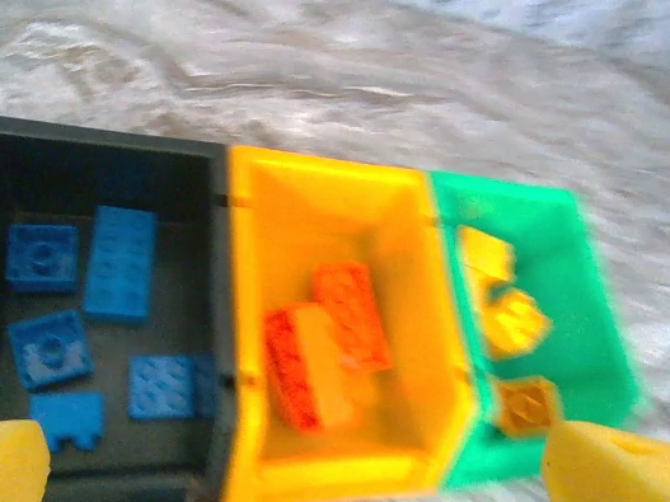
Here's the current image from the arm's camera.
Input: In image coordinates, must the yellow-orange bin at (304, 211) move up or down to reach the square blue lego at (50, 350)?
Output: Down
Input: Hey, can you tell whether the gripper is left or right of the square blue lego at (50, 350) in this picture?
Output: Right
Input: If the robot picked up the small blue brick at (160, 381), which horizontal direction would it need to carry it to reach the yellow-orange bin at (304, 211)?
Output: Right
